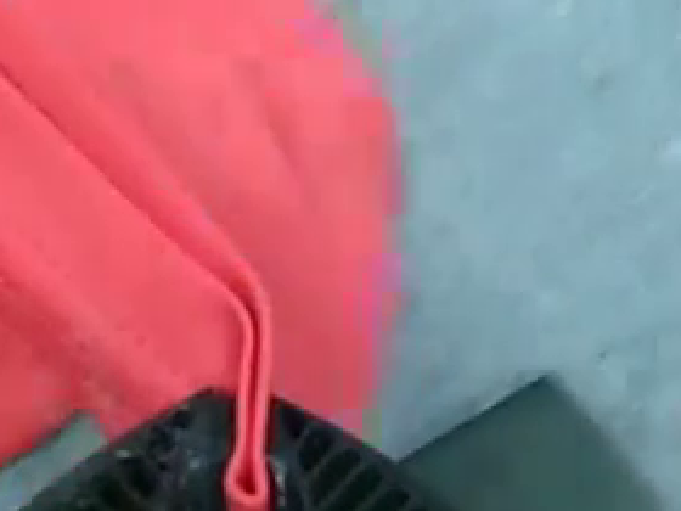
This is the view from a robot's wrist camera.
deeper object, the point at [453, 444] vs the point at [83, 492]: The point at [453, 444].
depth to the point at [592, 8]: 32 cm.
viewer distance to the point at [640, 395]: 34 cm.
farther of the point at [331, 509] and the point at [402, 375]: The point at [402, 375].
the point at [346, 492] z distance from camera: 12 cm.
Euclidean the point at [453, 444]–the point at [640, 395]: 7 cm.
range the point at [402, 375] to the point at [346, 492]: 20 cm.
